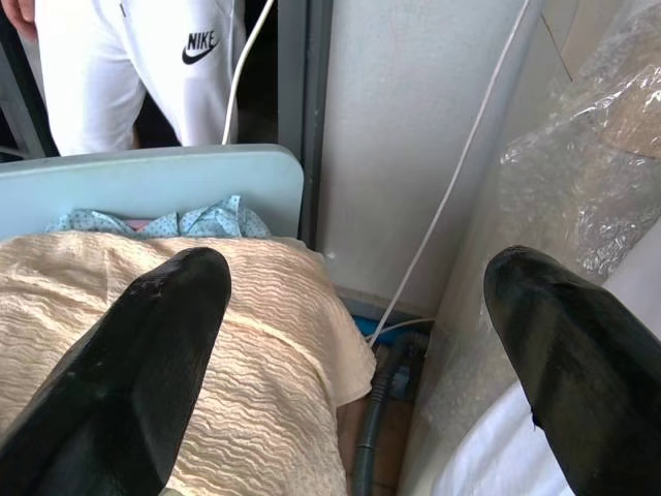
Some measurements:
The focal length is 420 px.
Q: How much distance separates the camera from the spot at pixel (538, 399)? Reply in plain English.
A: The spot at pixel (538, 399) is at a depth of 8.1 cm.
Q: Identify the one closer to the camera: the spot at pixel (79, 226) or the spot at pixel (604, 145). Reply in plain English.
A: Between the spot at pixel (79, 226) and the spot at pixel (604, 145), the one more in the foreground is the spot at pixel (604, 145).
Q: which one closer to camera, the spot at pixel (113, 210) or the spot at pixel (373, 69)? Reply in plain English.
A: Of the spot at pixel (113, 210) and the spot at pixel (373, 69), nearest the camera position is the spot at pixel (113, 210).
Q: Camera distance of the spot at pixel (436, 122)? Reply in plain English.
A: The spot at pixel (436, 122) is at a depth of 79.8 cm.
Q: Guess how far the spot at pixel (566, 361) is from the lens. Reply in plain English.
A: Relative to the camera, the spot at pixel (566, 361) sits at a depth of 7.0 cm.
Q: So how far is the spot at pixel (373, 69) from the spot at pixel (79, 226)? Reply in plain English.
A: Straight-line distance, the spot at pixel (373, 69) to the spot at pixel (79, 226): 57.8 cm.
